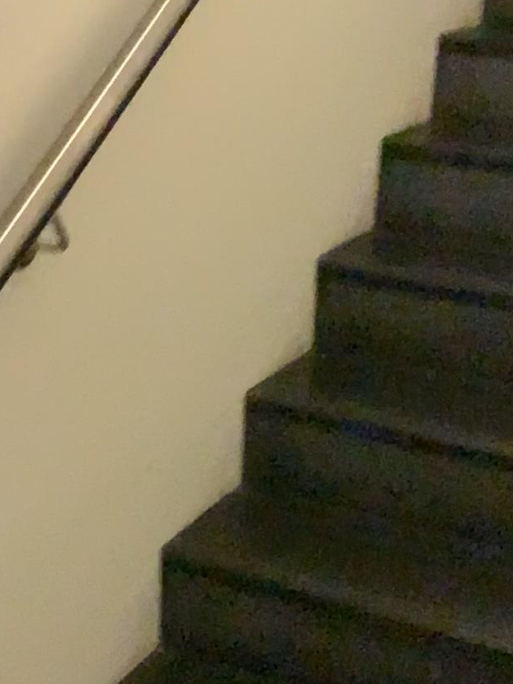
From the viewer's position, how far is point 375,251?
2.38 m

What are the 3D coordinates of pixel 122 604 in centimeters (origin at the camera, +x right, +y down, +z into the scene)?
(-19, 38, 187)

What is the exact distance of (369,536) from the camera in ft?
6.59

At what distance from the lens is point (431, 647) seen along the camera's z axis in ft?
6.04

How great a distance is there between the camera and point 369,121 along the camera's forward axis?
238cm

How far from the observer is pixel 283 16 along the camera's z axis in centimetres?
198

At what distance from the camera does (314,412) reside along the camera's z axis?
6.97 feet

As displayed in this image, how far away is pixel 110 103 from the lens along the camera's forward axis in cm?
156

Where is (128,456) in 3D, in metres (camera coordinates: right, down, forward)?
(-0.18, 0.16, 1.80)

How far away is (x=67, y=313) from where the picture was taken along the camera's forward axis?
1587 mm

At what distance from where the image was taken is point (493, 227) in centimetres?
235
